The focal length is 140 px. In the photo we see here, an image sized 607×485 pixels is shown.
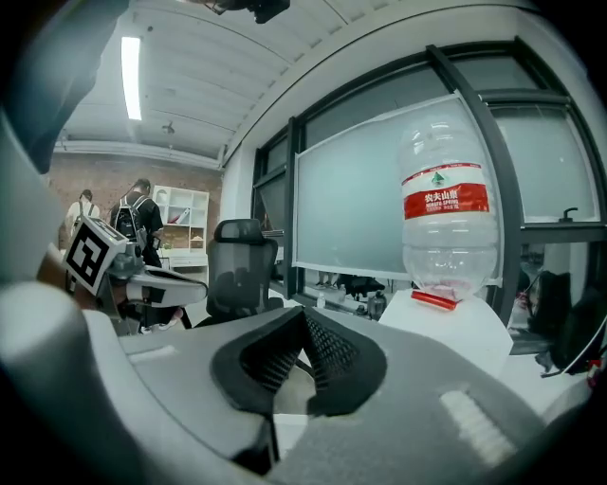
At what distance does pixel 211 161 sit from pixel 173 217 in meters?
1.225

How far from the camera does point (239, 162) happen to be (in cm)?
194.0

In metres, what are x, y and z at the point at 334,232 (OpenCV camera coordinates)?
(0.248, -0.042, 1.156)

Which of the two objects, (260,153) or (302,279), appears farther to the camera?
(260,153)

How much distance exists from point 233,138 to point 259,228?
2184mm

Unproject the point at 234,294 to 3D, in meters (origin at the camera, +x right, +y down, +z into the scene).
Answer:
(-0.456, 0.373, 0.852)

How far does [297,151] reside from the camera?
4.882 ft

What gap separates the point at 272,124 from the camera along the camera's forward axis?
1592 mm

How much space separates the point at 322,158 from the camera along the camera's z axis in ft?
4.069

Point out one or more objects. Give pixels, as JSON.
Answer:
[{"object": "bottle", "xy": [446, 213]}]

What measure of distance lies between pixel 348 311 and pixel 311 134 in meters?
1.848

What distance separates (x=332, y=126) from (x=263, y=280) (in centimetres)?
155.3

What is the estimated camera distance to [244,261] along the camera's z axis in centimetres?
90.8

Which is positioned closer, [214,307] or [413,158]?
[413,158]

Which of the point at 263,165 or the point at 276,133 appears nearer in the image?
the point at 276,133

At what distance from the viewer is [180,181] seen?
6.730ft

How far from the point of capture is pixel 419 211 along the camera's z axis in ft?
0.851

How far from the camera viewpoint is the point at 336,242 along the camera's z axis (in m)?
1.144
